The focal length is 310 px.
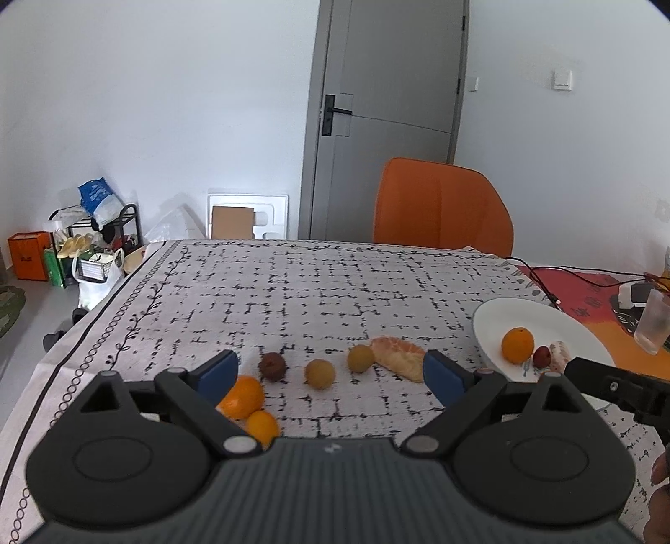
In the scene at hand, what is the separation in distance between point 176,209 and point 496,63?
1.87 meters

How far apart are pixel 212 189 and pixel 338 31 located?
1149mm

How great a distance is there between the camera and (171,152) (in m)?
1.50

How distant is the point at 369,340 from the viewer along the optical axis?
1.092 feet

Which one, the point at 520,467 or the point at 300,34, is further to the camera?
the point at 300,34

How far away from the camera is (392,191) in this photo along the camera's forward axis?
767mm

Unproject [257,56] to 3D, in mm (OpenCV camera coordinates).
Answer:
(-403, -1194, 1319)

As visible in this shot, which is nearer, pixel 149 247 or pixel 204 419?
pixel 204 419

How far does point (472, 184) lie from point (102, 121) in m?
1.99

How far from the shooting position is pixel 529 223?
1.10 metres

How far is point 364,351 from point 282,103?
5.190ft

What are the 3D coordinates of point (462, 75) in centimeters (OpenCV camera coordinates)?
(76.9, -121.5, 144.1)

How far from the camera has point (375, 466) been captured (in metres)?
0.05

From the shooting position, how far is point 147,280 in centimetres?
39.2

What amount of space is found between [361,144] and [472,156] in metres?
0.62

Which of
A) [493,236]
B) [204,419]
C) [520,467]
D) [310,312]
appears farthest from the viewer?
[493,236]

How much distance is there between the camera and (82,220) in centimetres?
142.5

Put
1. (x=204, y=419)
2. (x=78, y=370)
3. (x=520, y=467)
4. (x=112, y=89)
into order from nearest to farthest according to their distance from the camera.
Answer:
(x=520, y=467), (x=204, y=419), (x=78, y=370), (x=112, y=89)

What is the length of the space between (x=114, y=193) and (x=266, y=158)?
999mm

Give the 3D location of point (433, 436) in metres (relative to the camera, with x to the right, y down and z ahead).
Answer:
(0.023, 0.036, 0.062)

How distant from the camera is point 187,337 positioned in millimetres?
297

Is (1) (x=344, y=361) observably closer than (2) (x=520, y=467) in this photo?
No

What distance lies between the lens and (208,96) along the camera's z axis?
4.550 feet
